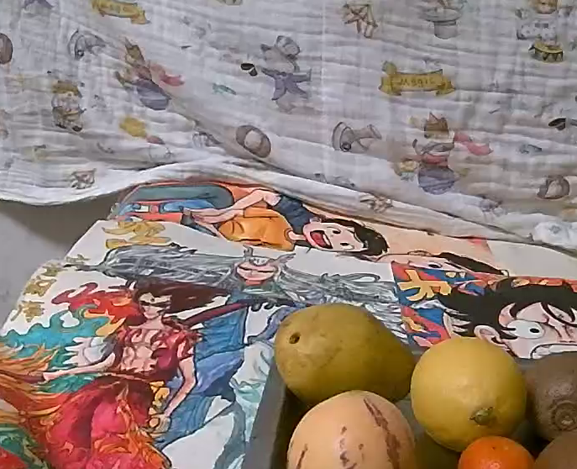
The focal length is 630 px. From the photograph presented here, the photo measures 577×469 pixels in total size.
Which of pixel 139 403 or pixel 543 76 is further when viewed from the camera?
pixel 543 76

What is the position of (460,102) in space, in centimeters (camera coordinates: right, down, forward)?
(16.5, -13.4, 58.7)

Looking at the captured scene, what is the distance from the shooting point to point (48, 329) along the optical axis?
357 mm

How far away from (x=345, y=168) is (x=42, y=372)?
1.236 feet

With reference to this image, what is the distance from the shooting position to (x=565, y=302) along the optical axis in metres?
0.481

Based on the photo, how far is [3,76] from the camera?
63.2cm

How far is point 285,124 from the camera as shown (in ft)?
2.013

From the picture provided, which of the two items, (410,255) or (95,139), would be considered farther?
(95,139)

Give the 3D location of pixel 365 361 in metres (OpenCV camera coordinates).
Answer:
(0.036, 0.059, 0.282)

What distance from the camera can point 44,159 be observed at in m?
0.654

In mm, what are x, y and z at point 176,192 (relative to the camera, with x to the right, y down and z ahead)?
(-110, -43, 607)

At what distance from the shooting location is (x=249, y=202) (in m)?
0.610

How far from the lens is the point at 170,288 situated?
1.332 feet

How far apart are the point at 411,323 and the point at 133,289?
0.191 m

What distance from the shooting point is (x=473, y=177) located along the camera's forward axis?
0.608 m

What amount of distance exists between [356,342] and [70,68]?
50.1cm

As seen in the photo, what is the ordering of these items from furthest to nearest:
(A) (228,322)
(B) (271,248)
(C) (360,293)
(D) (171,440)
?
1. (B) (271,248)
2. (C) (360,293)
3. (A) (228,322)
4. (D) (171,440)

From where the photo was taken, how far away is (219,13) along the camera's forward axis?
0.590 metres

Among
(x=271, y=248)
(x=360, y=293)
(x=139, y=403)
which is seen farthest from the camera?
(x=271, y=248)

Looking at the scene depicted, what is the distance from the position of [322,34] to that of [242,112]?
0.367 ft

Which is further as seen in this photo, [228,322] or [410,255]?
[410,255]

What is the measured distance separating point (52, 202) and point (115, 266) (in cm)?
24.6
